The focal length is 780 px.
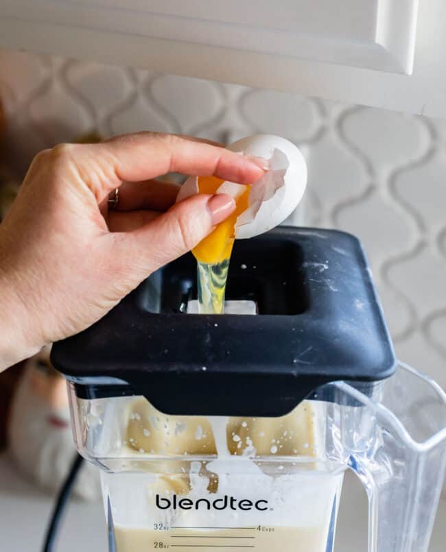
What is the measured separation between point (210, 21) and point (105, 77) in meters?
0.26

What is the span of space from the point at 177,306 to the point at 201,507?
12cm

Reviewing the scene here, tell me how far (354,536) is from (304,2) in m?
0.54

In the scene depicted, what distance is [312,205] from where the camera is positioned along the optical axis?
0.71m

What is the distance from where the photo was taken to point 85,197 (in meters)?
0.44

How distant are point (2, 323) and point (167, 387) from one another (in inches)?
4.2

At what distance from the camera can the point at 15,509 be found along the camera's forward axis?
81 cm

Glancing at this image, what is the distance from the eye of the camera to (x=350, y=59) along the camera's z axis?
46 centimetres

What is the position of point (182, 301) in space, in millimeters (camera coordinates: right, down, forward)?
(-26, 16, 502)

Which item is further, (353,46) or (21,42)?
(21,42)

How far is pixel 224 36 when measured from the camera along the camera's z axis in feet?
1.54

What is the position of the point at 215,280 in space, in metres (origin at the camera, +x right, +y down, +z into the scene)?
(0.00, 0.00, 0.48)

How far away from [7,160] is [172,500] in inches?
17.5

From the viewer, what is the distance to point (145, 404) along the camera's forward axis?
46 centimetres

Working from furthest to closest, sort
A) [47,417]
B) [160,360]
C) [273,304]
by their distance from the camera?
1. [47,417]
2. [273,304]
3. [160,360]

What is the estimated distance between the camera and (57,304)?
435 millimetres

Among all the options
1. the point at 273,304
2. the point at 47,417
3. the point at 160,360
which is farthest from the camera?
the point at 47,417

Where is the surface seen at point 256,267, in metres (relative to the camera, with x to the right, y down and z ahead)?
(0.02, -0.01, 0.52)

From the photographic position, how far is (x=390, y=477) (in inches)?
17.4

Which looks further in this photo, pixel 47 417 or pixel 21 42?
pixel 47 417

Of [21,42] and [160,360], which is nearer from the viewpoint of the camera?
[160,360]

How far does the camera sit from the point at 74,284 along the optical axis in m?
0.43

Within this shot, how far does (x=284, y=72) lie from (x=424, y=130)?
196 mm
